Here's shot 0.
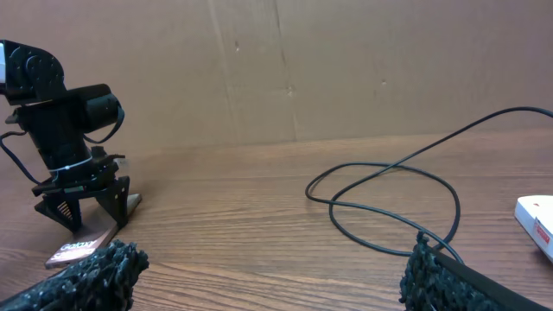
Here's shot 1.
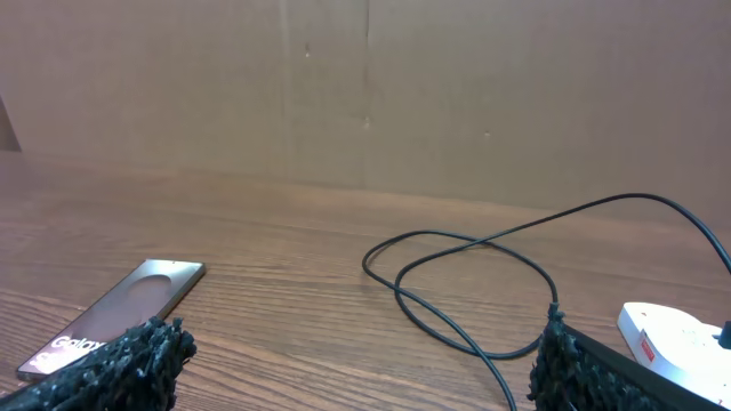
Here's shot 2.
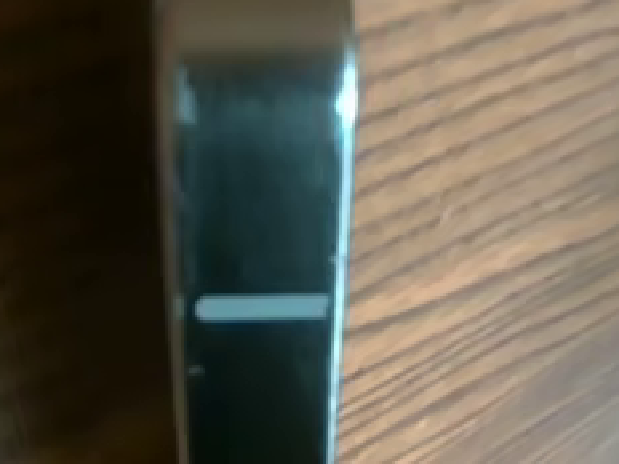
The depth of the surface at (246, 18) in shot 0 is 57.1 cm.
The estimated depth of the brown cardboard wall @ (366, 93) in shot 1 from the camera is 59.6 cm.
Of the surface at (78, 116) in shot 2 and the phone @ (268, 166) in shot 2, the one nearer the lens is the phone @ (268, 166) in shot 2.
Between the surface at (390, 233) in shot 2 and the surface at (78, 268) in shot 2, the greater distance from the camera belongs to the surface at (390, 233) in shot 2.
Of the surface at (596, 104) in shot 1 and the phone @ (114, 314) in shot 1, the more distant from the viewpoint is the surface at (596, 104) in shot 1.
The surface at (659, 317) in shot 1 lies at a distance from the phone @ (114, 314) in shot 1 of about 50.5 cm.
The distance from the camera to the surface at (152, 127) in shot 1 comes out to 72.6 cm.
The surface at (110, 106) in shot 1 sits 73.3 cm from the camera.
